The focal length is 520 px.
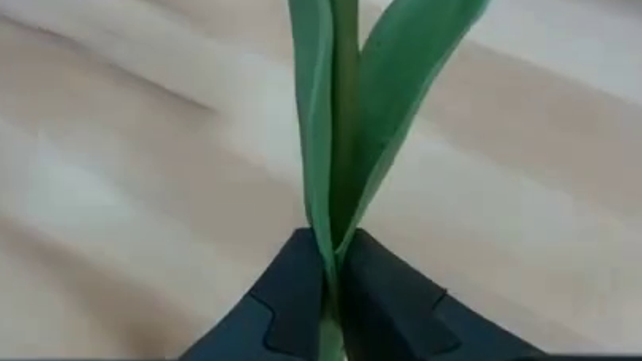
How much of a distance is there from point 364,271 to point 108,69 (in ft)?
0.81

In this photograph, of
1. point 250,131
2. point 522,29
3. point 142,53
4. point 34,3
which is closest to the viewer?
point 522,29

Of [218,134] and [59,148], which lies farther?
[59,148]

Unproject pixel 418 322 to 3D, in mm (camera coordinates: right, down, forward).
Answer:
(13, 18, 69)

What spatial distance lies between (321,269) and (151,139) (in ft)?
0.68

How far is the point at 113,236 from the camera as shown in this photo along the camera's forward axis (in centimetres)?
26.6

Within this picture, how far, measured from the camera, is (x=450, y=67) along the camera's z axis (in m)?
0.23

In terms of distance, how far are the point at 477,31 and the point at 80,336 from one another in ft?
0.81

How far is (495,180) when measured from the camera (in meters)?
0.22

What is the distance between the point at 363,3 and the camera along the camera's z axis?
24.8 cm

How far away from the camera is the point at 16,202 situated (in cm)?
28.5

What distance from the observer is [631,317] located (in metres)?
0.20

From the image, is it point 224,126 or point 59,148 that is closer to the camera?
point 224,126

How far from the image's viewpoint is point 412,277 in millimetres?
83

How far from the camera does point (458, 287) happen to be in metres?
0.22

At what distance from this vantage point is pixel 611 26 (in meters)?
0.22

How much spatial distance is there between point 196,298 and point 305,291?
0.611 feet

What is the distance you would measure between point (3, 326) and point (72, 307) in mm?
47

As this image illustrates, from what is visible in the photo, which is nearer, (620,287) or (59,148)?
(620,287)

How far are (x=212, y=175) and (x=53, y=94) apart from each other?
0.385ft

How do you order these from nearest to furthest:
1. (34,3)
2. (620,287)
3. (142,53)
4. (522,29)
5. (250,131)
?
(620,287) → (522,29) → (250,131) → (142,53) → (34,3)

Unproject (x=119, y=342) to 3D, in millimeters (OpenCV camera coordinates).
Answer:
(-101, 81, 255)

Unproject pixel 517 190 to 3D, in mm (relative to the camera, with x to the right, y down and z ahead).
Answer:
(81, 4, 218)
